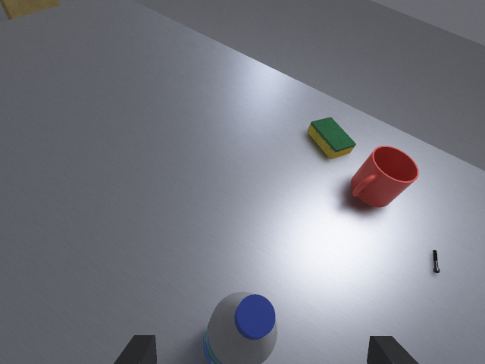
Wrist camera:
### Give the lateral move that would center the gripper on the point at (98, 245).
21.3 centimeters left.

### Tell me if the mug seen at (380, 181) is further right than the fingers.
Yep.

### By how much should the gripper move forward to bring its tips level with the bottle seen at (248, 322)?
8.8 centimeters.

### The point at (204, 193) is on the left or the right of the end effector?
Left.

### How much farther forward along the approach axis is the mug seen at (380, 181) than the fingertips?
37.9 centimeters.

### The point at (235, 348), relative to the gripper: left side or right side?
Left.

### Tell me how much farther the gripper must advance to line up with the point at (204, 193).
37.7 centimeters.

